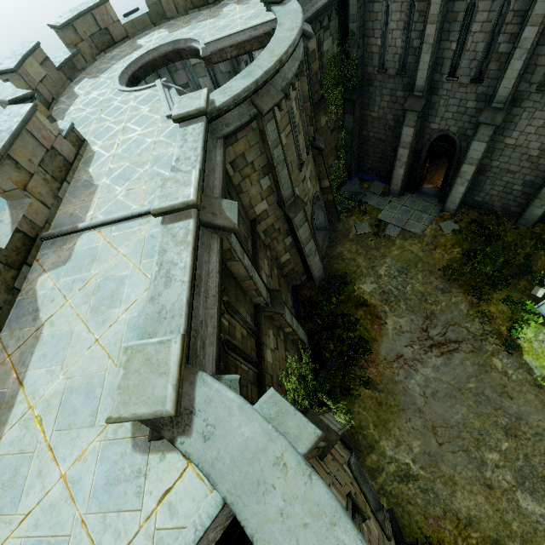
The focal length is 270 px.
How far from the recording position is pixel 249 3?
10688mm

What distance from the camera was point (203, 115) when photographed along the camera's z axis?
679cm

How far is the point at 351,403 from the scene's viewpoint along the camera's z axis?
12.0 m

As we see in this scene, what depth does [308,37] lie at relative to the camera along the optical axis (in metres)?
9.27

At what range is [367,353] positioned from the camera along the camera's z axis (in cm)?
1284

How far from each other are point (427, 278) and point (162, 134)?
13325mm

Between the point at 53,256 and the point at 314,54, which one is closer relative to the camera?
the point at 53,256

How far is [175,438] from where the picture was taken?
3.19m

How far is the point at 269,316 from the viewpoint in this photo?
9.84 m

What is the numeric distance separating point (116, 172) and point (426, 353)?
534 inches

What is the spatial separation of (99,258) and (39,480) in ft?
11.4

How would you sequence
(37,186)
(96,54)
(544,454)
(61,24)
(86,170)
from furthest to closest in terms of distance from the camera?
(96,54)
(61,24)
(544,454)
(86,170)
(37,186)

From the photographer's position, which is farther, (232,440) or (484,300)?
(484,300)

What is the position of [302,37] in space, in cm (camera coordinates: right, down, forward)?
(103, -804, 930)

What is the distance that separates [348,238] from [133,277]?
1392 cm

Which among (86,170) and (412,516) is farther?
(412,516)

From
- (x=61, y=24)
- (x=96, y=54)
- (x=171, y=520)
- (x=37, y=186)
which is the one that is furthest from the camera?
(x=96, y=54)

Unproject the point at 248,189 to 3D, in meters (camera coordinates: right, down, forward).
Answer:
(-0.87, -2.97, 9.73)

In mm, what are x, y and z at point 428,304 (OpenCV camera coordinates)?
(7594, 1552, 13242)

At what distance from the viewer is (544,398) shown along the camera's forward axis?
10.3 m

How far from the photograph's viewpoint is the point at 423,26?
10656mm

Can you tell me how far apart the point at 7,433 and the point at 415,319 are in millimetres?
14054

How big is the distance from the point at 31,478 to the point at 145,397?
77.2 inches
